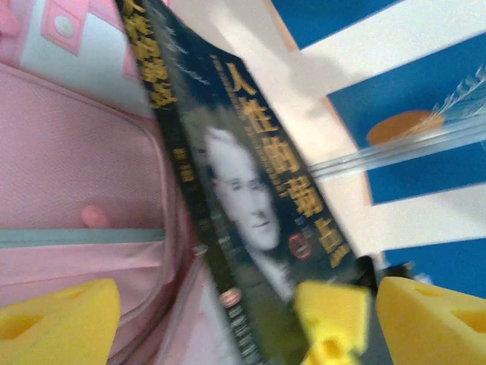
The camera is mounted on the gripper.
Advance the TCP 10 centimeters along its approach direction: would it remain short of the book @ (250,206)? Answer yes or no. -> No.
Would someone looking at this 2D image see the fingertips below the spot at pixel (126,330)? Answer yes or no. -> No.
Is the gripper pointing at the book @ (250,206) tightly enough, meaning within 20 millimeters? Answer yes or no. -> Yes.
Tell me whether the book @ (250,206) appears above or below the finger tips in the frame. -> Above.
